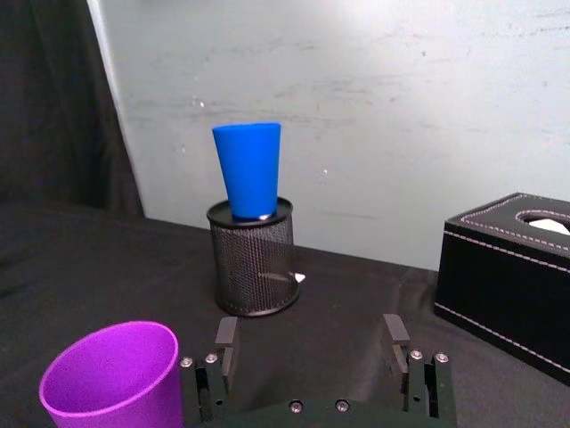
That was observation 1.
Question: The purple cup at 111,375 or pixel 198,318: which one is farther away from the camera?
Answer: pixel 198,318

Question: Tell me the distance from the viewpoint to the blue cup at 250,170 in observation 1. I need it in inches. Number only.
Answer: 12.0

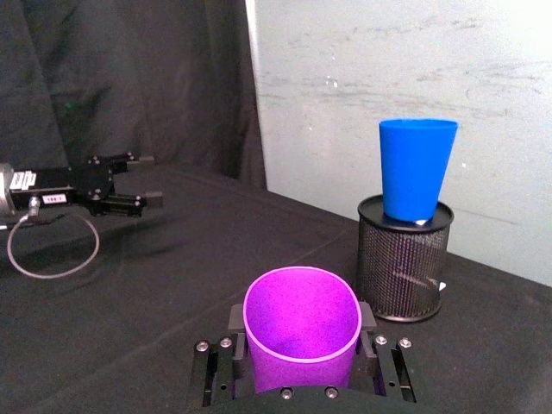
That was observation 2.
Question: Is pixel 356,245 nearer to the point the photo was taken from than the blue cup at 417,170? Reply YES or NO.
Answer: NO.

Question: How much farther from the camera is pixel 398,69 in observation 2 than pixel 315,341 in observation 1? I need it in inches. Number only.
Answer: 15.3

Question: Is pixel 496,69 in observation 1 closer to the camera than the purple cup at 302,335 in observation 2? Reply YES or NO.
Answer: NO.

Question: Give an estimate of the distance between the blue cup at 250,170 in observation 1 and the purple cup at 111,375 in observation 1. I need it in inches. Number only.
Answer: 7.1

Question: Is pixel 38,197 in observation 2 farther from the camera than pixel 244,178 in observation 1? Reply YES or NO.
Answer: YES.

